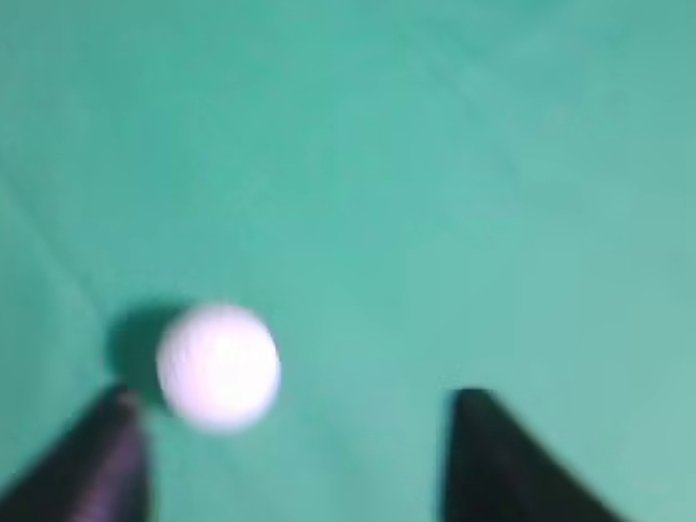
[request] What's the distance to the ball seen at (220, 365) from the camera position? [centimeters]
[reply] 29.1 centimeters.
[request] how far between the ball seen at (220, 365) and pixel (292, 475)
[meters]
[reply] 0.065 meters.
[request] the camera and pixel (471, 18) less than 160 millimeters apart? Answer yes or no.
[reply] No.
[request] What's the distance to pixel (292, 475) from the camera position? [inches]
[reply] 13.1 inches.
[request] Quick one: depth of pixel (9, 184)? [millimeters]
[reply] 364 millimeters.
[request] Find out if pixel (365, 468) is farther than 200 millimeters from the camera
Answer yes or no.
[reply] Yes.
